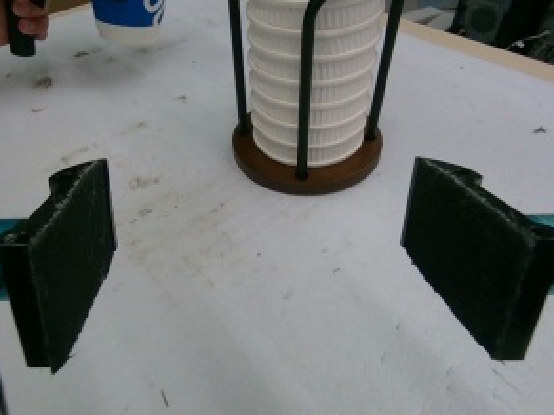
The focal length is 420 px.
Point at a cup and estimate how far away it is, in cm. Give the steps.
Pixel: (126, 18)
Edge pixels: (94, 12), (162, 12)
Size in the image = 162 - 94 = 68 px
Real size ≈ 6.0 cm
Distance = focal length · real size / size in the image = 420 · 6.0 / 68 = 37.1 cm
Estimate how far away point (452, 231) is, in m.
0.091
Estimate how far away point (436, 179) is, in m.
0.096
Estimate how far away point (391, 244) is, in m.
0.239
